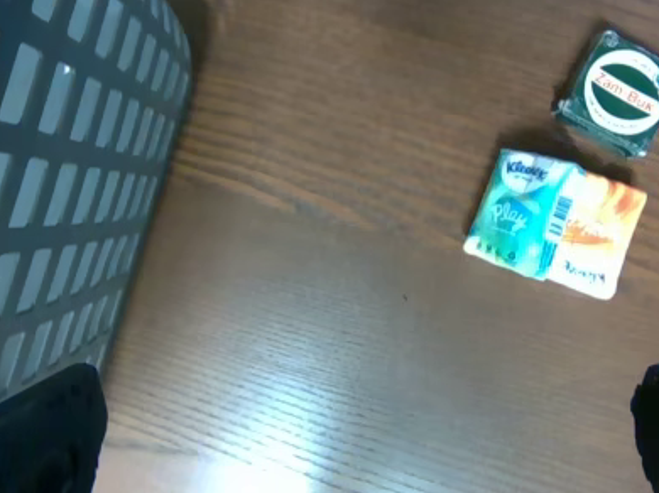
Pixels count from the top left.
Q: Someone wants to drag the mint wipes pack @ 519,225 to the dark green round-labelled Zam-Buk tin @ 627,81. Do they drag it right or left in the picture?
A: right
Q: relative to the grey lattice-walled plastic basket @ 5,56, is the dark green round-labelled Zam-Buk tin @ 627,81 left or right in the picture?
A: right
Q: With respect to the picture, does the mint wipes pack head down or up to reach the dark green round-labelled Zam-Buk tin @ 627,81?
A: up
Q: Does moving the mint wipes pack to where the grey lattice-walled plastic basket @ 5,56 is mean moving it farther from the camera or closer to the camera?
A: closer
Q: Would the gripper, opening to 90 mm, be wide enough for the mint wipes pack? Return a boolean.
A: true
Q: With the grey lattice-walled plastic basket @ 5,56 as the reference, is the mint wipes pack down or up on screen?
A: down
